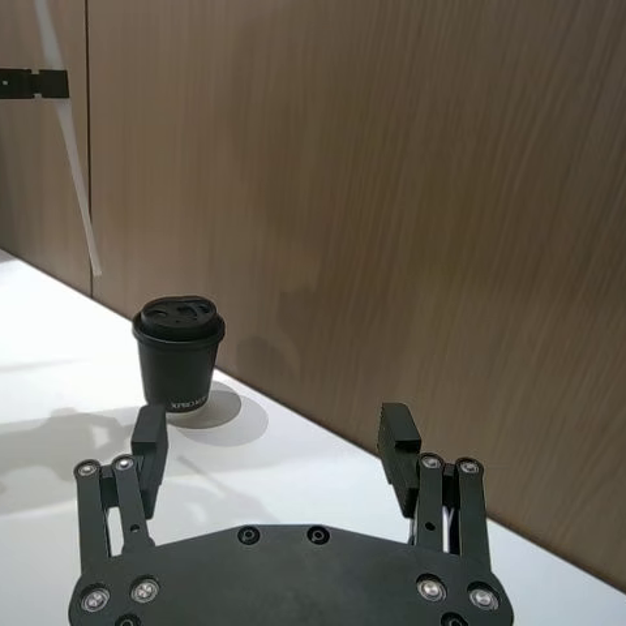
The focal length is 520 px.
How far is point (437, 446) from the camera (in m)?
0.441
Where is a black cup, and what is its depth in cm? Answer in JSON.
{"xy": [179, 329], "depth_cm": 46.0}
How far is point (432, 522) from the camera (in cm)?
13.7
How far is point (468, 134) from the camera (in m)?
0.360
